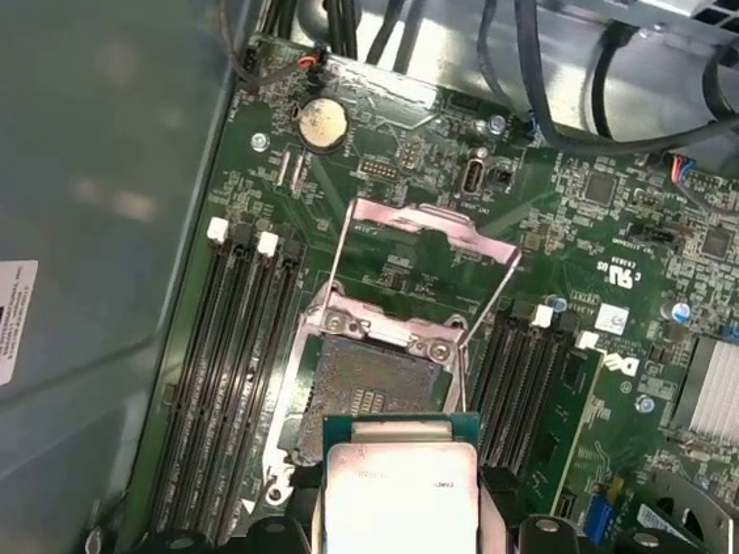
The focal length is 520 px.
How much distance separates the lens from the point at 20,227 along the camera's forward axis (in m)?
0.11

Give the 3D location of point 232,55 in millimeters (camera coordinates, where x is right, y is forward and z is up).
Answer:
(-50, 190, 81)

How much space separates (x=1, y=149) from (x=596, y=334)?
0.22 m

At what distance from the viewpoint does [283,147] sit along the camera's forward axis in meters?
0.22

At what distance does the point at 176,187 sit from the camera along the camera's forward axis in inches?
7.70

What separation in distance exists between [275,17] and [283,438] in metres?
0.19

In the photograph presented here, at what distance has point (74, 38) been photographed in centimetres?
11.2

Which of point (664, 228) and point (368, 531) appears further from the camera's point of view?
point (664, 228)

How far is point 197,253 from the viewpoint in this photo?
0.731ft

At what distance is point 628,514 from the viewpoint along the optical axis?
21.1 cm

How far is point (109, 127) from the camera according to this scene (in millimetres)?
137

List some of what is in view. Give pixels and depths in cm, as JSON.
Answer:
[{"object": "open socket", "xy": [374, 384], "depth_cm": 22.5}, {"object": "small square cpu", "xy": [404, 511], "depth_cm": 13.9}, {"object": "green motherboard", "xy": [544, 218], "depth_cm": 22.8}]

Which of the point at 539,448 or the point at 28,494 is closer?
the point at 28,494

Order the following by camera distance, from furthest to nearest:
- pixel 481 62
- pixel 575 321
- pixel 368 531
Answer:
pixel 481 62, pixel 575 321, pixel 368 531

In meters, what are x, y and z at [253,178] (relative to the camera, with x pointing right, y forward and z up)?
(-0.050, 0.223, 0.042)

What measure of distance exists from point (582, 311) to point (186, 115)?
0.18 metres

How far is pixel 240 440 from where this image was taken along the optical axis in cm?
22.5

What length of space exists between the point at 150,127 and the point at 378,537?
0.14 m
